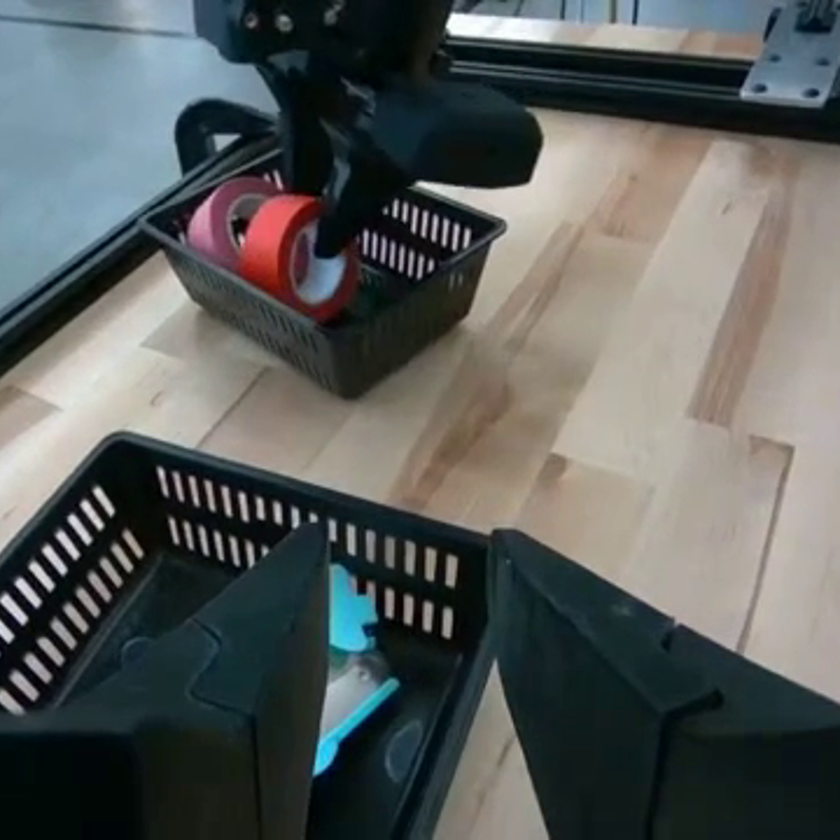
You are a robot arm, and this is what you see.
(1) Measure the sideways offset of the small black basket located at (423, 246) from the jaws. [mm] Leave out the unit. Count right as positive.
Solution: 31
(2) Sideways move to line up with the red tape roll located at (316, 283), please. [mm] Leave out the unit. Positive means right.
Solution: -23
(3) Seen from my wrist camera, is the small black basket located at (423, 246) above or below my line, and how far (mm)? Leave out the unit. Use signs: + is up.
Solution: 10
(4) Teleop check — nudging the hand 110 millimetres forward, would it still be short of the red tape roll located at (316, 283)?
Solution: yes
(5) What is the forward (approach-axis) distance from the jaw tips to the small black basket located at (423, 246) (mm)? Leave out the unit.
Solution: 301
